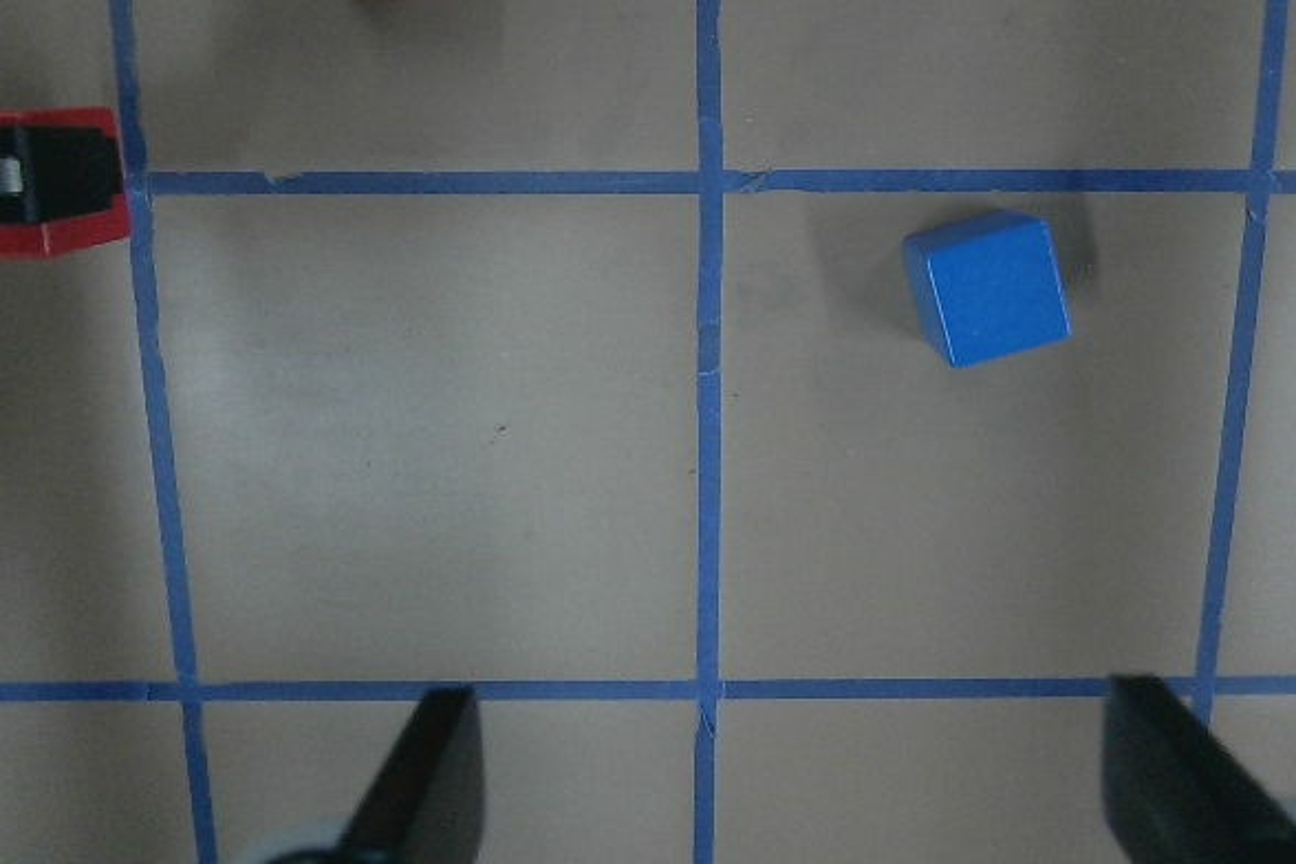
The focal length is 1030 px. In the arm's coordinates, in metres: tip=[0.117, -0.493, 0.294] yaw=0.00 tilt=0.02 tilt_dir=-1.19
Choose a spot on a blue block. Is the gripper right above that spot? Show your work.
Blue block: pixel (986, 285)
Where the gripper would land: (732, 377)
Offset right in the picture: about 0.098 m
Offset up in the picture: about 0.043 m
Picture right, in the arm's axes = (cos(yaw), sin(yaw)) = (cos(0.00), sin(0.00)) = (1.000, 0.000)
Picture up, in the arm's axes = (-sin(yaw), cos(yaw)) = (0.000, 1.000)
Move = offset right * picture right + offset up * picture up = 0.098 * (1.000, 0.000) + 0.043 * (0.000, 1.000) = (0.098, 0.043) m
Target = tip + move = (0.117, -0.493) + (0.098, 0.043) = (0.215, -0.450) m
Distance to move = sqrt(0.098^2 + 0.043^2) = 0.107 m
Lined up (within 0.02 m)? 0.107 >= 0.02, so no
